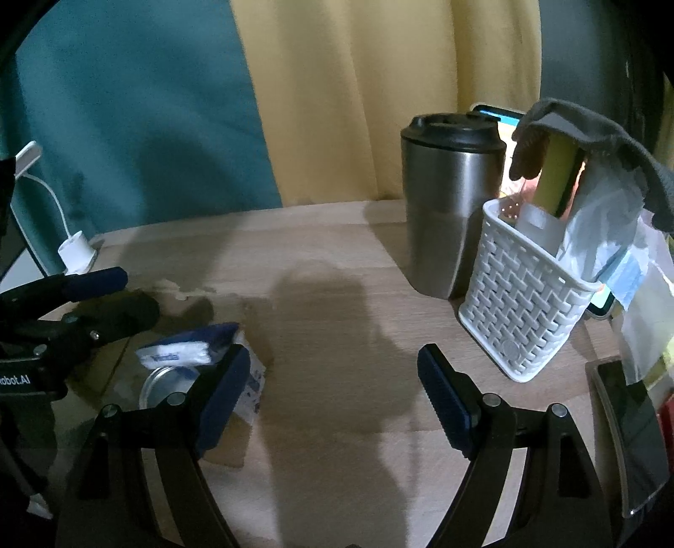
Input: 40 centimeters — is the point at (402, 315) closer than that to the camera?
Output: yep
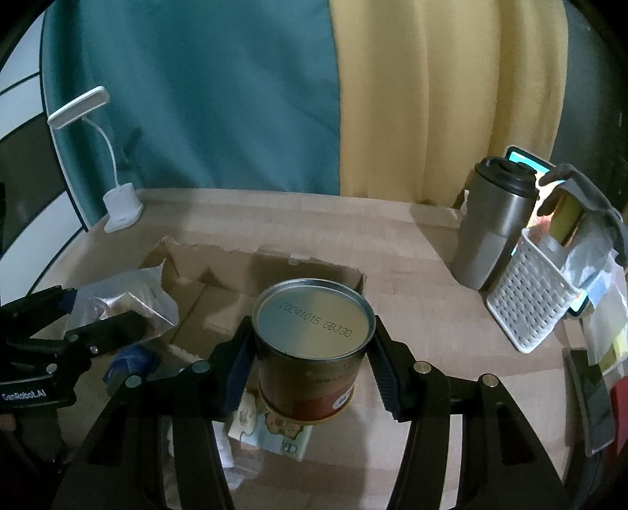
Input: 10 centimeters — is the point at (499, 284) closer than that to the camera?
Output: nope
